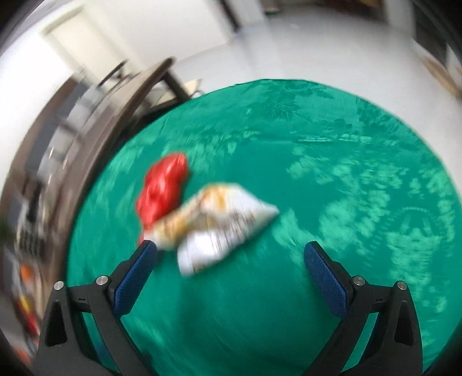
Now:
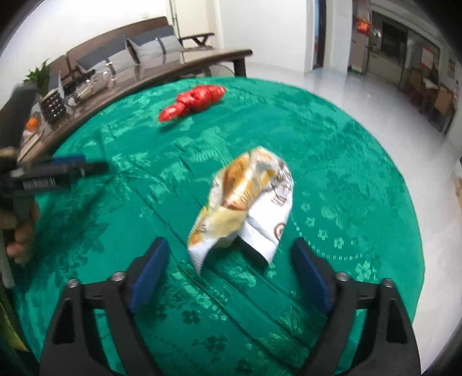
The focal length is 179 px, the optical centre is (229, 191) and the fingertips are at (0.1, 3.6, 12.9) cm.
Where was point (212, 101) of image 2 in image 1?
[180, 184]
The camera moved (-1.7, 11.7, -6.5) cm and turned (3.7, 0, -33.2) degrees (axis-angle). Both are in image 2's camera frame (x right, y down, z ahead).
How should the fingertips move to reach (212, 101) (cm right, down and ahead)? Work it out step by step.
Match in image 1: (180, 184)
Lens distortion: too large to triangulate
Depth ≈ 26.8 cm
Right of the camera ≈ -2.8 cm
Down from the camera ≈ -14.9 cm
From the fingertips = (right, down, depth) - fingertips = (-2.8, -14.9, 26.8) - (0.1, 3.6, 12.9) = (-2.9, -18.5, 13.9) cm
Between the fingers? no
